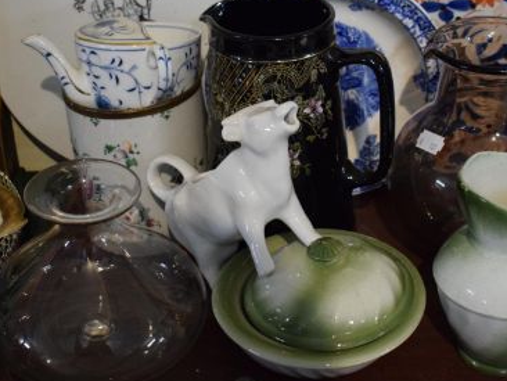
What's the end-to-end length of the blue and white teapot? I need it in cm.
approximately 16.0 centimeters
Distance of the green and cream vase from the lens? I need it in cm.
approximately 92.7 centimeters
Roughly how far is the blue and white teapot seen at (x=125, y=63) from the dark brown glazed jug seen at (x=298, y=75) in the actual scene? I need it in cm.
approximately 15.8 centimeters
